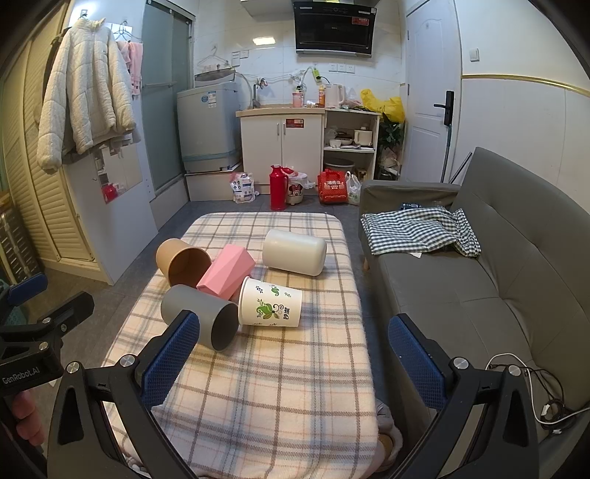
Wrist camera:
Input: whether pixel (186, 144) is farther from the viewer than pixel (314, 393)
Yes or no?
Output: yes
Input: At what distance from the camera does pixel (263, 168) appear? Roughly is fine. Write numbers in words.
Output: one hundred ninety-three centimetres
Input: Taking depth into account, what's the distance between pixel (186, 144) and pixel (151, 157)? Roughly is fine. Write numbers in words.
Output: forty-two centimetres
Input: Work out whether pixel (299, 170) or pixel (151, 157) is the more distant one.
Output: pixel (299, 170)
Input: How far back from the lens is pixel (151, 349)? Roughly is fine. Write numbers in words.
Output: seven centimetres
